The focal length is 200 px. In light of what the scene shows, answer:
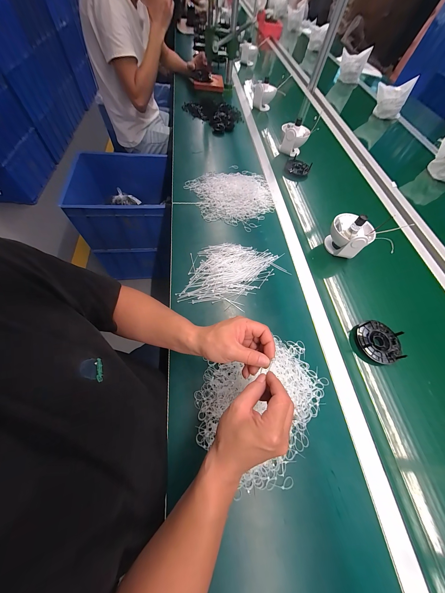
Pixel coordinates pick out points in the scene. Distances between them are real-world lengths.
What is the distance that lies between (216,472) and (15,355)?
241mm

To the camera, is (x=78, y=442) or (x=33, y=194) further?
(x=33, y=194)

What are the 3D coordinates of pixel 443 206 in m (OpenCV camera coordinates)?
(1.068, -0.436, 0.956)

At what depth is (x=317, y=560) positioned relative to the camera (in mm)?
301

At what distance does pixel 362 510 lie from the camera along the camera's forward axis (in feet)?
1.08

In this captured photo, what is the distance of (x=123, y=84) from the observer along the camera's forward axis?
2.760 ft

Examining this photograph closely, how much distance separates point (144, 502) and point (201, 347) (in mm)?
218

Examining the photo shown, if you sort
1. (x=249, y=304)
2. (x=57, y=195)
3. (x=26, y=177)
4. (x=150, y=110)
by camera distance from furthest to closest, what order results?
1. (x=57, y=195)
2. (x=26, y=177)
3. (x=150, y=110)
4. (x=249, y=304)

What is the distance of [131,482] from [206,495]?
0.10m

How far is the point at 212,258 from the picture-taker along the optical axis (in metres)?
0.55

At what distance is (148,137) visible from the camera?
108.5 cm

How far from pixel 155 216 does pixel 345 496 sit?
3.450ft

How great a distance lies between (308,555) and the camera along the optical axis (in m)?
0.30

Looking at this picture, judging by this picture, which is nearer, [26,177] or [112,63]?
[112,63]

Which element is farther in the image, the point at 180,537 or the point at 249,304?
the point at 249,304

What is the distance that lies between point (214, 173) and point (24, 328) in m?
0.75

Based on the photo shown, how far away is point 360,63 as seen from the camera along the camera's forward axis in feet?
4.32

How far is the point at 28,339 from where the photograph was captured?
0.602 ft

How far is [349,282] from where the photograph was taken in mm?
591

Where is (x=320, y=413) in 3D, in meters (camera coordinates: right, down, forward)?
(0.194, 0.233, 0.392)

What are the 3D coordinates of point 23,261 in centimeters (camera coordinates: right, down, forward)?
(-20.8, -3.6, 20.6)

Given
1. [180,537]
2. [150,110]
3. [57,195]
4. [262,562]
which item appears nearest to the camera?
[180,537]

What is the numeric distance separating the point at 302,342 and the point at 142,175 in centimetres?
119.2
